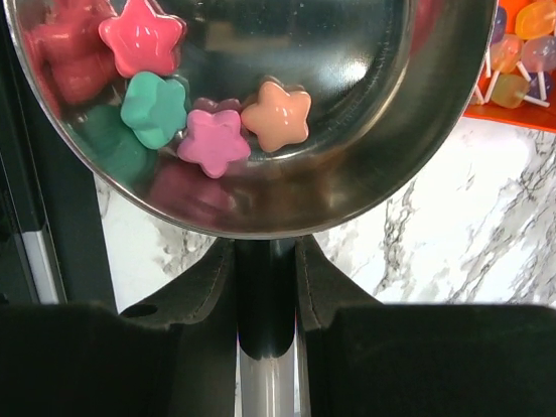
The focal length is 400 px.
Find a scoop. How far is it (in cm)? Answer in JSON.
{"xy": [313, 15], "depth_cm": 12.4}
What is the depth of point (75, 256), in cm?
24.1
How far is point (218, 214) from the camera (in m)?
0.109
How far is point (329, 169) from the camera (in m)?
0.124
